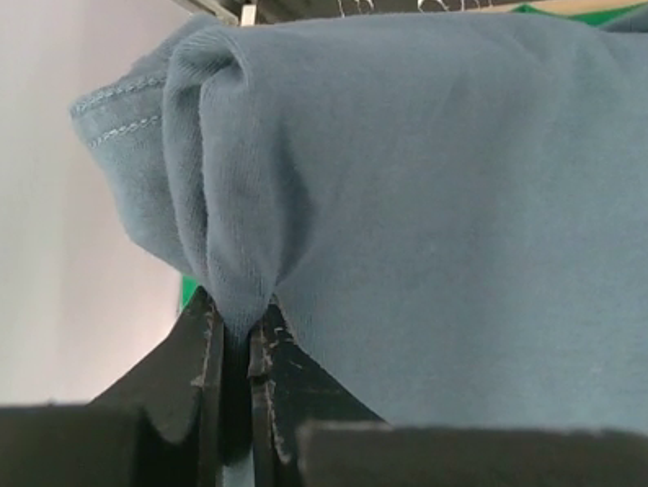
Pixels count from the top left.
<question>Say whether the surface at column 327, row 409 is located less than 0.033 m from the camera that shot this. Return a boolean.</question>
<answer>false</answer>
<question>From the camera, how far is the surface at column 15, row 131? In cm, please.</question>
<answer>28.1 cm</answer>
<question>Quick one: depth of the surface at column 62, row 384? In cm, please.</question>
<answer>33.0 cm</answer>
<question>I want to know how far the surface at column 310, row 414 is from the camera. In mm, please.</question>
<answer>80 mm</answer>
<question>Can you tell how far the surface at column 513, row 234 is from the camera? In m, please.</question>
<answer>0.188 m</answer>
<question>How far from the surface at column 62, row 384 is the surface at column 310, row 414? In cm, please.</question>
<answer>29.1 cm</answer>
